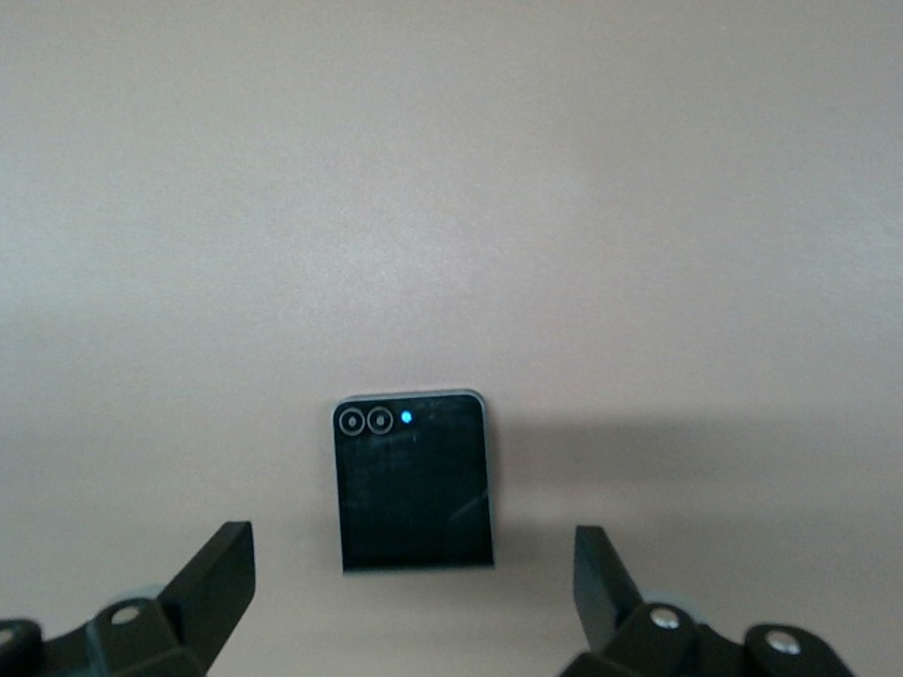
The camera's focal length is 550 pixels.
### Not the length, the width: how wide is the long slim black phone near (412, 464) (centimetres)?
7.1 cm

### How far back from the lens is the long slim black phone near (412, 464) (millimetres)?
258 mm

